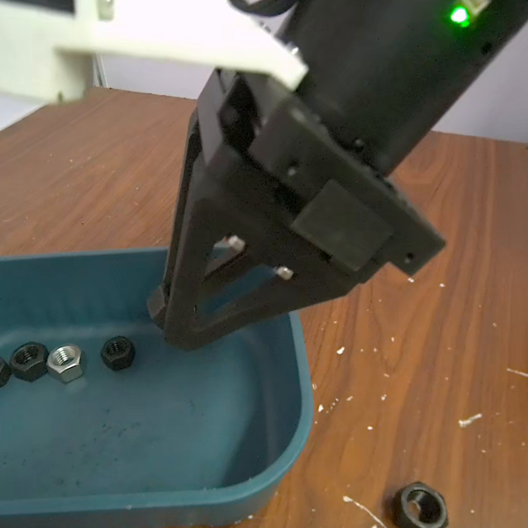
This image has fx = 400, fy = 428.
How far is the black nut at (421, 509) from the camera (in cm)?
21.1
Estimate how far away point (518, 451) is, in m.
0.24
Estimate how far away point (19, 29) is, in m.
0.10
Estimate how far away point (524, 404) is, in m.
0.26
